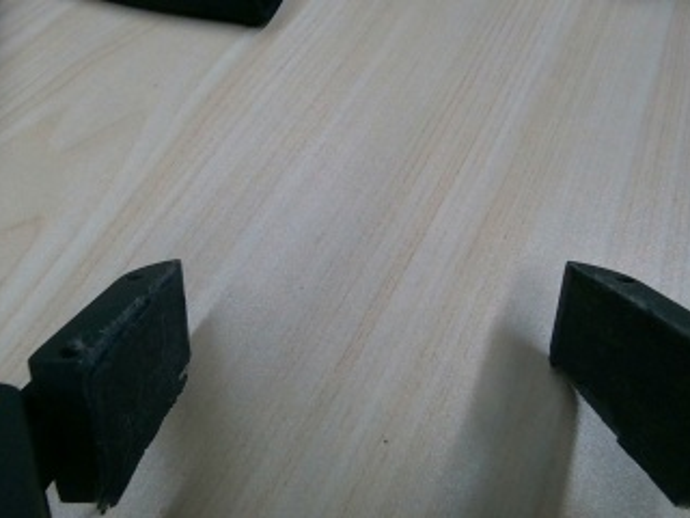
### If I'm looking through this camera, how far away is the surface at (682, 465)?
65 mm

### Is the surface at (205, 380) less than 40 mm out from the lens? (Y/N)
N

### Give the depth of the surface at (594, 87) relative to the camera.
147 mm

### Measure how far the surface at (315, 329) and the surface at (205, 380) are from each other.
27 mm

